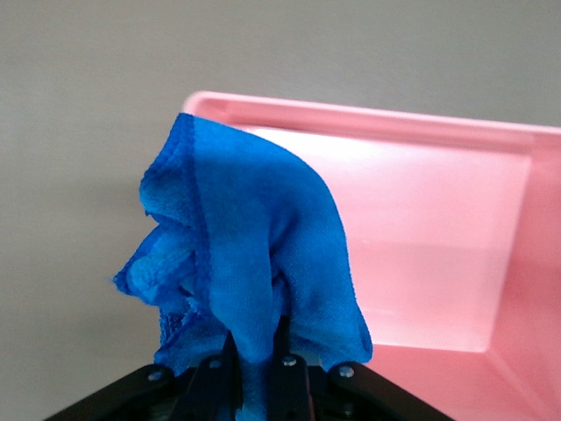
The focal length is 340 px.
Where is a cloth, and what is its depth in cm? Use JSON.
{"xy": [244, 250], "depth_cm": 13.8}
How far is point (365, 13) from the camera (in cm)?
30.7
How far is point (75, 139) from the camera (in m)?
0.327
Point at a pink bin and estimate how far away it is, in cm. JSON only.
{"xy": [449, 202], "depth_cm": 33.7}
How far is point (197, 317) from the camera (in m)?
0.144
